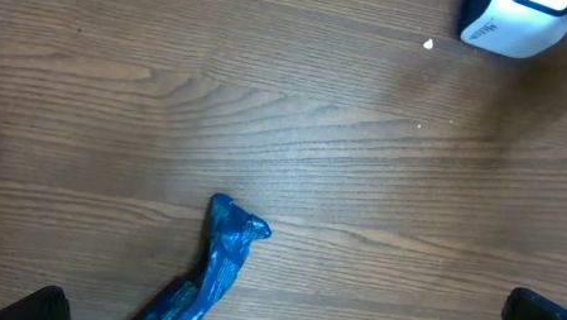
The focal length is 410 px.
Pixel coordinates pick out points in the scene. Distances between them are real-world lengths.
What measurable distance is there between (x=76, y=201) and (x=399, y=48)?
13.89 inches

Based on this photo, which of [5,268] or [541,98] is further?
[541,98]

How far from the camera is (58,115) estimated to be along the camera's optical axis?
0.370 m

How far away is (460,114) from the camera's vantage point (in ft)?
1.453

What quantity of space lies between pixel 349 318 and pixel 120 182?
26.0cm

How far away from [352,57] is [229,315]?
284mm

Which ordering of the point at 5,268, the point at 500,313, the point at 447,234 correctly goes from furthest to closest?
the point at 447,234 > the point at 5,268 > the point at 500,313

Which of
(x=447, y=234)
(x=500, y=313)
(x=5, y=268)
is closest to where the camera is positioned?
(x=500, y=313)

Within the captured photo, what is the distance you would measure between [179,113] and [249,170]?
0.085 metres

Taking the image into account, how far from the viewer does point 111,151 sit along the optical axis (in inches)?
14.84

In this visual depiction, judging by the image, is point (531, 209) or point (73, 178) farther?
point (531, 209)

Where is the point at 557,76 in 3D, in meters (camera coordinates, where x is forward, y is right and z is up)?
(0.467, 0.313, 0.095)

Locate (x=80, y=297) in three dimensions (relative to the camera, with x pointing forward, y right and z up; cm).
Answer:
(36.7, -18.4, -12.5)

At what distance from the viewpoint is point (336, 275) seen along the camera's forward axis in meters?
0.411

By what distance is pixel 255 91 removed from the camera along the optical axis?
1.324 feet

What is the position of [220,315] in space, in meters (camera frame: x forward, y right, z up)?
(0.389, -0.060, -0.149)

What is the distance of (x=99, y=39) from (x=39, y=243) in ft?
0.632

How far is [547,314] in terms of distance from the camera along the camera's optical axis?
74 millimetres

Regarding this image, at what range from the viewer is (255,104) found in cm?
40.3

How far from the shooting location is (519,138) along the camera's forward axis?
45.5cm

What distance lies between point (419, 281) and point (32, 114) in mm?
410

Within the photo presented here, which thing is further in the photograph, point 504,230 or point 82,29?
point 504,230

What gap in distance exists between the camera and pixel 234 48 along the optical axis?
1.318 ft
